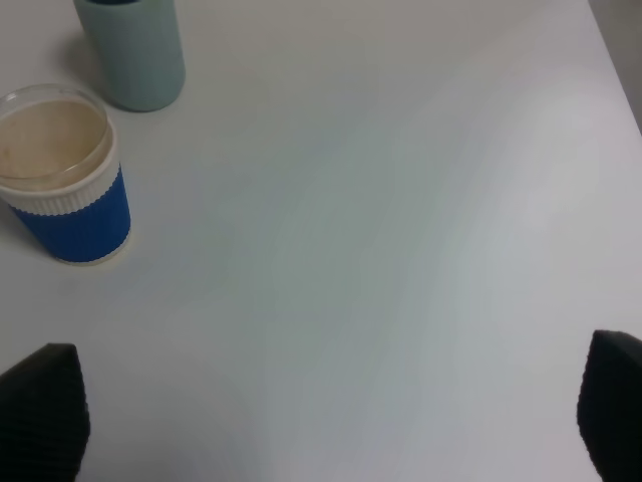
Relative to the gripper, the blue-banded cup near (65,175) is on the left.
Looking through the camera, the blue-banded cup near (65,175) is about 31 centimetres away.
